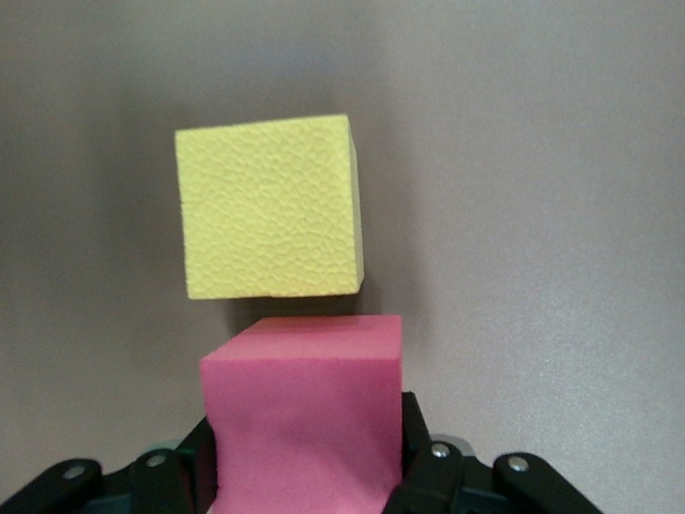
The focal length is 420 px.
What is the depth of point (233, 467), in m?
0.12
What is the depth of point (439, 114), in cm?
18.7
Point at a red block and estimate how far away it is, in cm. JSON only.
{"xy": [305, 397], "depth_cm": 11.9}
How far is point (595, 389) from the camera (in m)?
0.18
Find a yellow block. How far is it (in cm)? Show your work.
Pixel: (269, 209)
Endpoints: (263, 122), (277, 297)
Apparent span = sqrt((277 - 263)**2 + (297 - 122)**2) = 176 px
Actual span ~ 6.0 cm
Distance = focal length * actual span / apparent span = 420 * 6.0 / 176 = 14.3 cm
